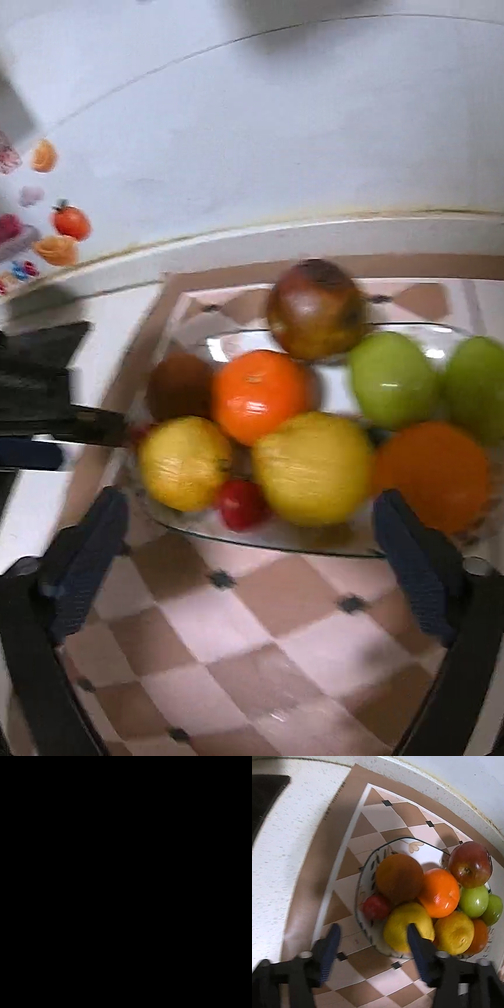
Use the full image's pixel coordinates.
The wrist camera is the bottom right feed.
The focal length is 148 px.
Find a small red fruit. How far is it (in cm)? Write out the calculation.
Pixel: (375, 907)
Edge pixels: (368, 897), (382, 920)
Apparent size = √((382 - 368)² + (920 - 897)²) = 27 px
True size ≈ 2.9 cm
Depth = focal length × true size / apparent size = 148 × 2.9 / 27 = 15.9 cm
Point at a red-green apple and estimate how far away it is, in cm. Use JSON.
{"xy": [470, 864], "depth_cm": 15.0}
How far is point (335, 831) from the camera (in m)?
0.187
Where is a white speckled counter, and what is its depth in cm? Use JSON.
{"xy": [280, 858], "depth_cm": 16.6}
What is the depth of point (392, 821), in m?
0.210
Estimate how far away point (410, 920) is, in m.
0.140
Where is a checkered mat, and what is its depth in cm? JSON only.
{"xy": [361, 987], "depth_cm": 18.2}
